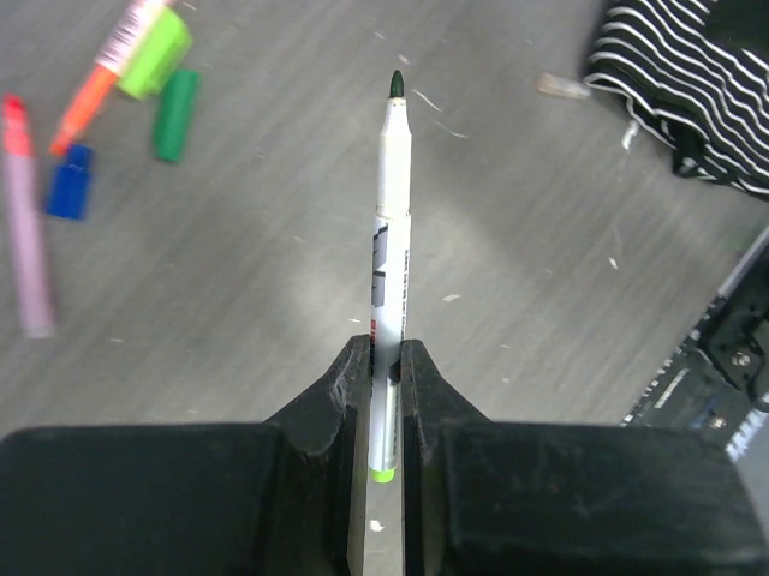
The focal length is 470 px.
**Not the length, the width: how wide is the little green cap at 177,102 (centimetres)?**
1.4 cm

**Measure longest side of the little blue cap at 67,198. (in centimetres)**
3.3 cm

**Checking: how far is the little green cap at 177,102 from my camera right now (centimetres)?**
21.3 cm

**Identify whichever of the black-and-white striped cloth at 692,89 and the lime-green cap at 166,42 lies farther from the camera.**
the black-and-white striped cloth

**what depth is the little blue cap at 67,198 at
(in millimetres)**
204 mm

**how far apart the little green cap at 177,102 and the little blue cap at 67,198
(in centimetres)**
6.4 cm

